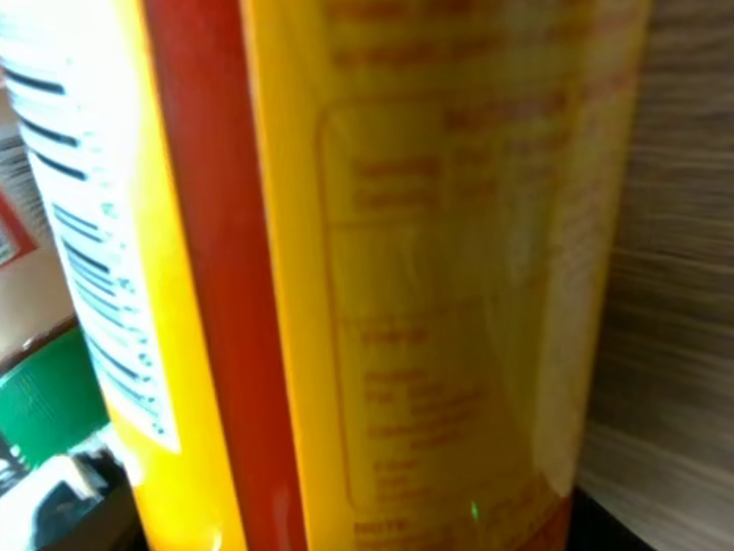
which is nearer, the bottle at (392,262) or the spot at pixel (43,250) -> bottle at (392,262)
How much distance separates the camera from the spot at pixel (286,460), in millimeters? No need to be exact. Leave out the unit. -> 49
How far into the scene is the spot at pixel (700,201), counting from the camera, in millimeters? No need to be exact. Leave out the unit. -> 63
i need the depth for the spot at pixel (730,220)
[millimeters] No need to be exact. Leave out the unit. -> 62
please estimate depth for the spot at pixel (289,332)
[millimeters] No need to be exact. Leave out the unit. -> 45
